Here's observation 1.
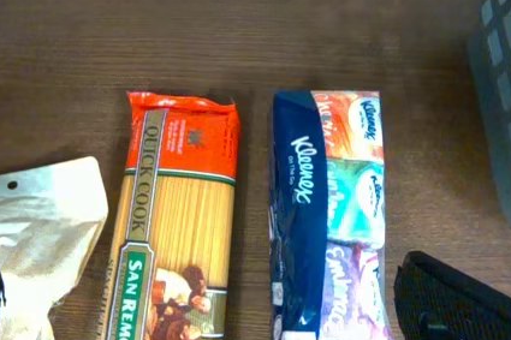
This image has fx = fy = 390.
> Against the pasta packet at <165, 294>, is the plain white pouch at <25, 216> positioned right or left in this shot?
left
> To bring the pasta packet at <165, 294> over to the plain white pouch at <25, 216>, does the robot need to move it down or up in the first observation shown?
up
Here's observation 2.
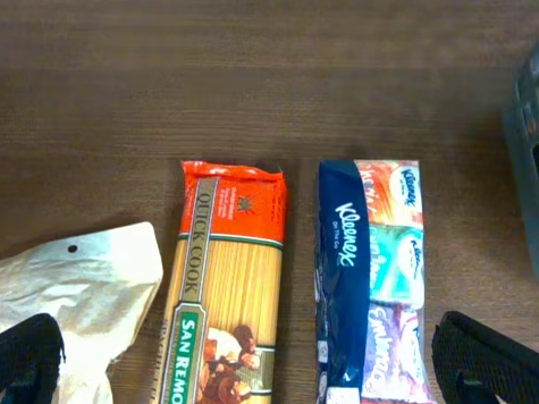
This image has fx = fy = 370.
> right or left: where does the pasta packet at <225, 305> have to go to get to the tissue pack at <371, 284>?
right
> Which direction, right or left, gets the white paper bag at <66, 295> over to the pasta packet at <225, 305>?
right
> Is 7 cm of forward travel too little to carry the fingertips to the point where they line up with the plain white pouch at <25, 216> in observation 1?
yes
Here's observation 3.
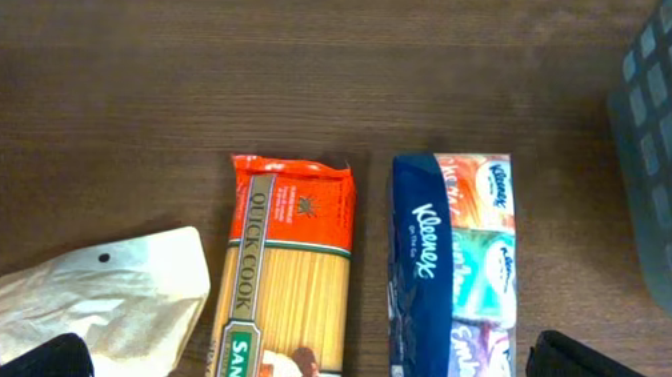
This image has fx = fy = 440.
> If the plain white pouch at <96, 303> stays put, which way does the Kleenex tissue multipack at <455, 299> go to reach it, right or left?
left
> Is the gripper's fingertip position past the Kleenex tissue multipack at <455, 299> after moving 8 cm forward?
no
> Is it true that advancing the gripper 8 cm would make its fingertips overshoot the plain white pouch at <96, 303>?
no
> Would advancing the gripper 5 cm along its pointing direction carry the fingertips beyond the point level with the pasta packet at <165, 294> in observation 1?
no
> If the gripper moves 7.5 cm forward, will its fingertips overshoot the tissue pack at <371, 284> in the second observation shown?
no
